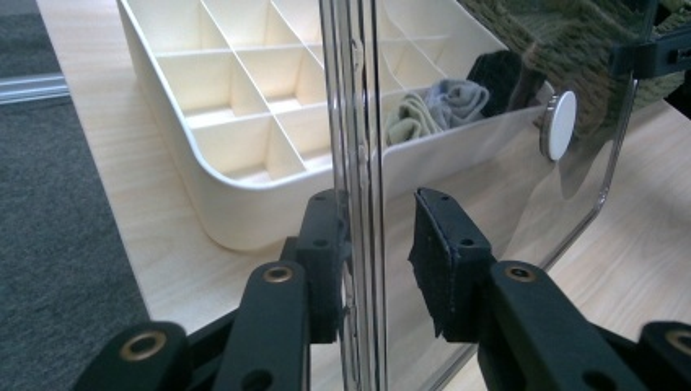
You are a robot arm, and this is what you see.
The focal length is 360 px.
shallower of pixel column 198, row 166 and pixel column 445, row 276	Pixel column 445, row 276.
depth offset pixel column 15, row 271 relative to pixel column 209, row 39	45.8 centimetres.
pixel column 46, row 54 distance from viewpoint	107.1 centimetres.
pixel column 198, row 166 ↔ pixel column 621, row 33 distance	30.2 centimetres.
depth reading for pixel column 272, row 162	23.4 centimetres.
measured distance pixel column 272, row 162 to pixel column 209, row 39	11.9 centimetres.
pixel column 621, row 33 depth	25.4 centimetres.
